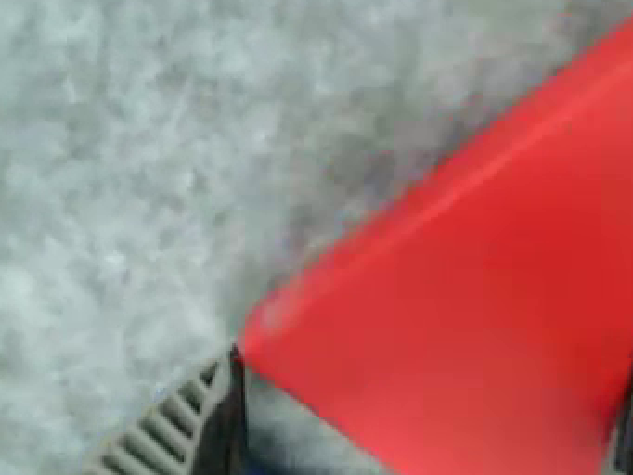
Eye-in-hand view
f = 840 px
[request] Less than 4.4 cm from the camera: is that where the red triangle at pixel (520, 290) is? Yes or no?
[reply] no
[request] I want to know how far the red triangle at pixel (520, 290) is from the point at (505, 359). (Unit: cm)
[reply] 1.1 cm
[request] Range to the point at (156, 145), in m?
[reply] 0.101 m
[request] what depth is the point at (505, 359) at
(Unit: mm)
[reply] 107 mm
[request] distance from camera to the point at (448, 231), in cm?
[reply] 9.6 cm
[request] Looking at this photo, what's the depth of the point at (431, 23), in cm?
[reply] 9.0 cm
